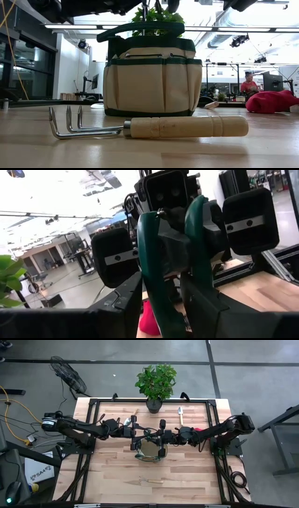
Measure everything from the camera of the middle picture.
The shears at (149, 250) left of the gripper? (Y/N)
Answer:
Y
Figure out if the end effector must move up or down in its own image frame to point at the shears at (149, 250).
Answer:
up
